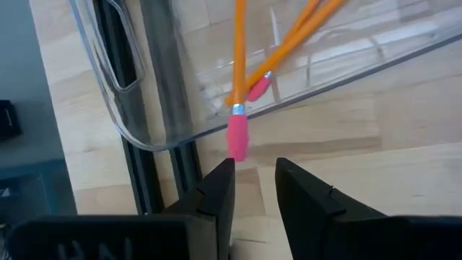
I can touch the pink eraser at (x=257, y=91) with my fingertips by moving 11 mm to the right, 18 mm up and 116 mm forward.
